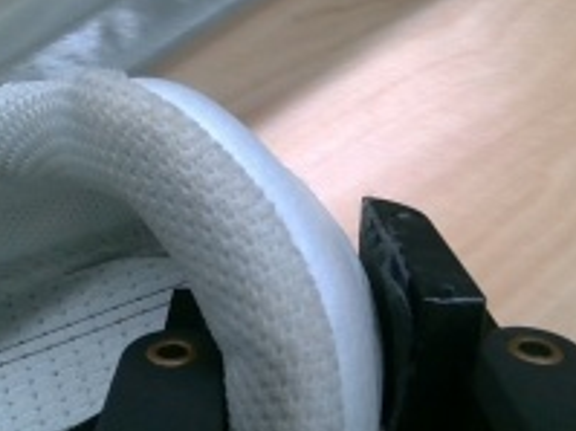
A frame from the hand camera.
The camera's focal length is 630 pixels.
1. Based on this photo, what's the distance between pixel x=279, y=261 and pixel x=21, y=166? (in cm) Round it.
4
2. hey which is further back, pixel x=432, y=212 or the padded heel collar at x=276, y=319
pixel x=432, y=212
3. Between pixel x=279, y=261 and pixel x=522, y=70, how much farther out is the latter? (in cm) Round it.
16
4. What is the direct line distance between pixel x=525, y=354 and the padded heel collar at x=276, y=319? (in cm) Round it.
3
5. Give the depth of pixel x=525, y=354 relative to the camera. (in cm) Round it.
8
